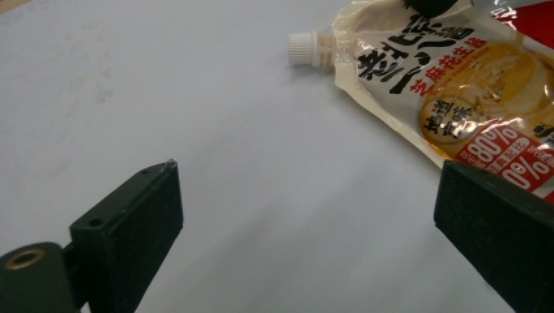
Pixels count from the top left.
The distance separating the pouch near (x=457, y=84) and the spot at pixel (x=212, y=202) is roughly 131 mm.
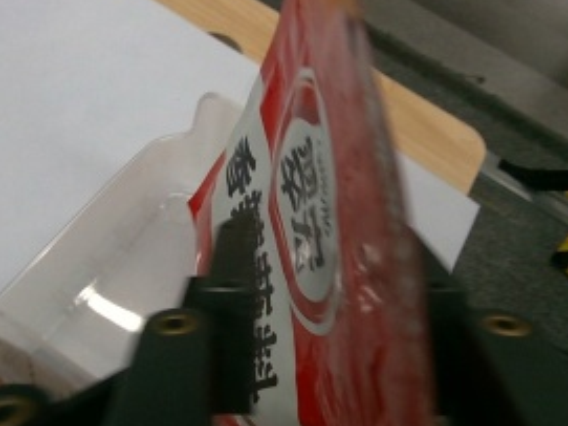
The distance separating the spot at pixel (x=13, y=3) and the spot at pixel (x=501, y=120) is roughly 1246 mm.
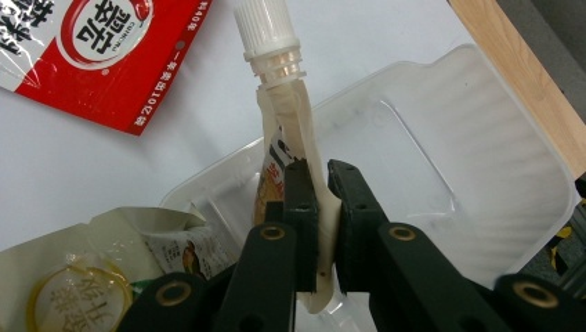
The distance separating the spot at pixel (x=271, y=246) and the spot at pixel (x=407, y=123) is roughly 244 mm.
